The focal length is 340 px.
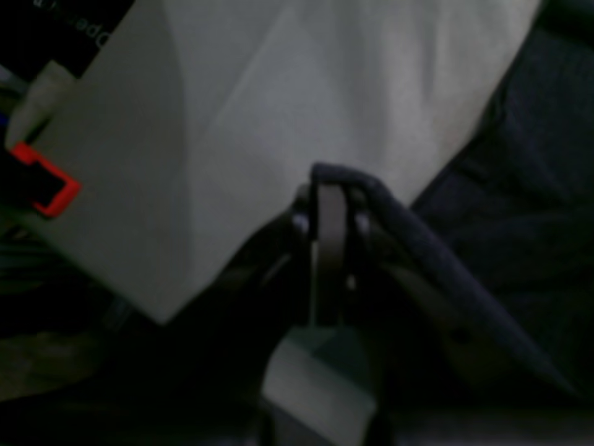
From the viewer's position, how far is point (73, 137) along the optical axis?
0.836 ft

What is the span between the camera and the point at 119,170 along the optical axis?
9.69 inches

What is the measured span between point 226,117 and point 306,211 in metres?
0.167

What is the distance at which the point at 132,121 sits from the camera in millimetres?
251

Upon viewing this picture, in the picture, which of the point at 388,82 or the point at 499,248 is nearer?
the point at 499,248

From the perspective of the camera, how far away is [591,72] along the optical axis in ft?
0.667

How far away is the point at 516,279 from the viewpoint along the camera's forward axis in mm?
194

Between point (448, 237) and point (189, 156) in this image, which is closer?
point (448, 237)

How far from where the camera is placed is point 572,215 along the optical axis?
0.193 m

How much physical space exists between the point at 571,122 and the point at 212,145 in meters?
0.236

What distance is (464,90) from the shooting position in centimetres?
22.0

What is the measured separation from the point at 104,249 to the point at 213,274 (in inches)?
3.13

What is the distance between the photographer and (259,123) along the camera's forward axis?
23.7cm

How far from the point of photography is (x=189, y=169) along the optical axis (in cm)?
23.9

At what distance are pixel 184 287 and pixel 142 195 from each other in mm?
71

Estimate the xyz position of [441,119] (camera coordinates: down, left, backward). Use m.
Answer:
(-0.069, -0.097, -0.219)

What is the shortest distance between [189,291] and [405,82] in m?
0.203

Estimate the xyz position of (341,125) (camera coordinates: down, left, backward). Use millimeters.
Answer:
(-67, -30, -229)

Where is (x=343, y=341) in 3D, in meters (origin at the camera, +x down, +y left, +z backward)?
(0.075, -0.029, -0.209)
